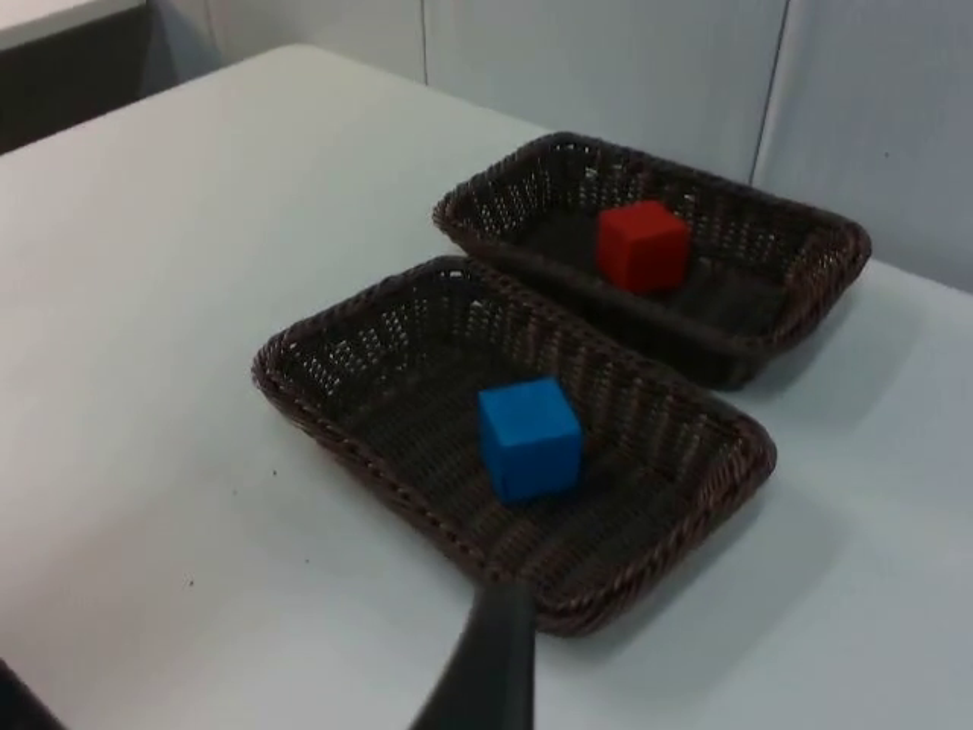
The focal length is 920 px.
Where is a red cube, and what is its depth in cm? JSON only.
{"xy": [642, 247], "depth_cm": 67.9}
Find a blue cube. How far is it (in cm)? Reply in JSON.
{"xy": [529, 440], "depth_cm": 52.6}
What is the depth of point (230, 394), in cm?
65.4
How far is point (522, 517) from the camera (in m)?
0.548
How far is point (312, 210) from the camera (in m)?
0.846
